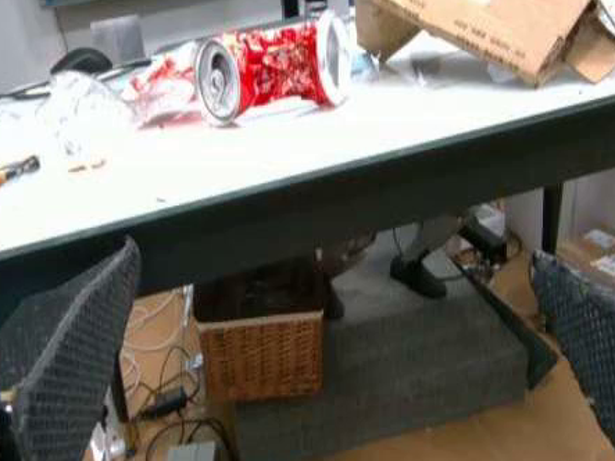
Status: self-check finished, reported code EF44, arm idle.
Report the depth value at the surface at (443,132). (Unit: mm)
290 mm.
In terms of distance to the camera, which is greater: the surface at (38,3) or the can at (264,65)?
The surface at (38,3).
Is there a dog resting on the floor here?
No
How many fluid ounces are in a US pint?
There are 16 fluid ounces in a US pint.
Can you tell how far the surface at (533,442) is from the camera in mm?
1108 mm.
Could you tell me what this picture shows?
A white-topped table holds a crushed can, clear plastic and a cardboard box, with woven chairs beside it and a basket and cables on the floor below.
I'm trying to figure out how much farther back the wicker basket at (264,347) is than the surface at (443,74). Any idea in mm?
671 mm.
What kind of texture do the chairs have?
A woven, wicker-like texture
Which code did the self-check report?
The self-check reported code EF44.
